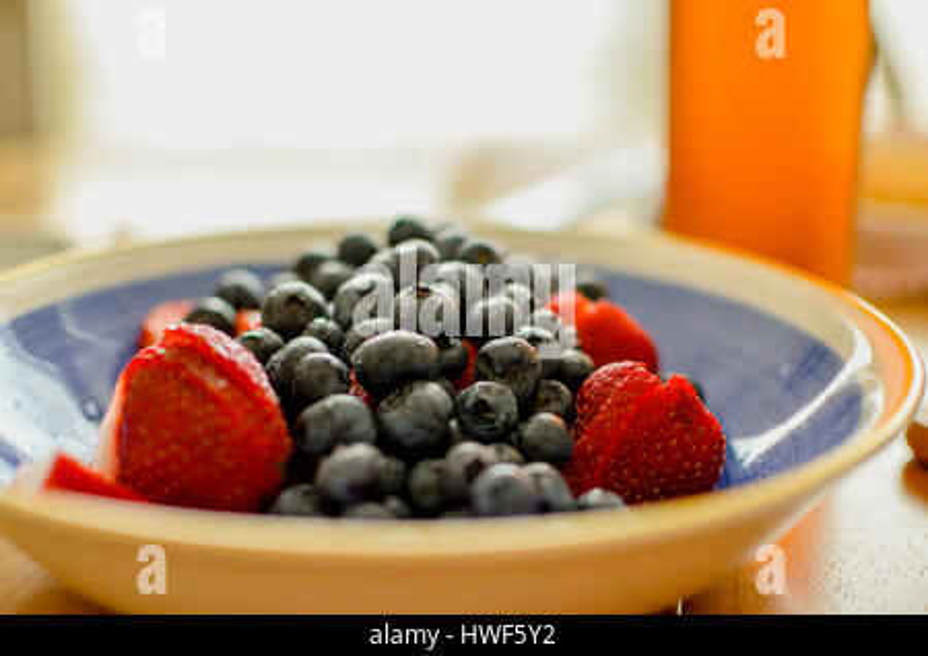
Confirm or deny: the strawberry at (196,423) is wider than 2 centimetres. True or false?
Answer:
True.
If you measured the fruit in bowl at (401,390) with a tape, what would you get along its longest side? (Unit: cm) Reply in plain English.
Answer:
From one end to the other, the fruit in bowl at (401,390) is roughly 11.3 centimetres.
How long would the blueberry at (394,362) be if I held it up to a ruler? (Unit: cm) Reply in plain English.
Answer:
Measured along its longest side, the blueberry at (394,362) is about 1.6 centimetres.
